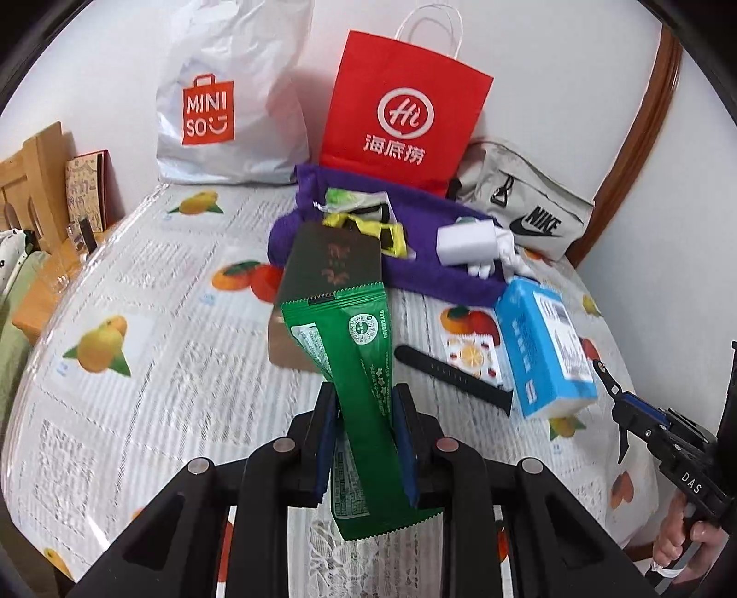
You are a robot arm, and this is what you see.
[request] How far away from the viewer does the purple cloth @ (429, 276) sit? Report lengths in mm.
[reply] about 301 millimeters
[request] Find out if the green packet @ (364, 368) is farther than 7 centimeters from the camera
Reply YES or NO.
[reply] YES
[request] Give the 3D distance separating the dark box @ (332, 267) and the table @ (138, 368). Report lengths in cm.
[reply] about 18.6 centimeters
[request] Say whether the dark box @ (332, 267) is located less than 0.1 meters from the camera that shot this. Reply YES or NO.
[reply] NO
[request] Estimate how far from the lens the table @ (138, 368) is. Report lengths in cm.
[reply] about 17.8 centimeters
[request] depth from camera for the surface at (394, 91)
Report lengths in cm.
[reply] about 31.4 centimeters
